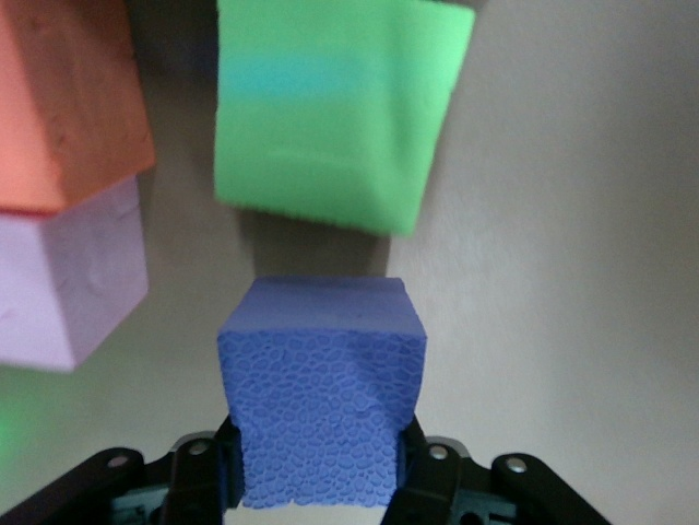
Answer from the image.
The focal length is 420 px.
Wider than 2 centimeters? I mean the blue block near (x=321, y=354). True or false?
True
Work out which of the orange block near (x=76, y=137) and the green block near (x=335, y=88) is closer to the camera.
The green block
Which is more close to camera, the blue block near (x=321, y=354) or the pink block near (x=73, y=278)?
The blue block
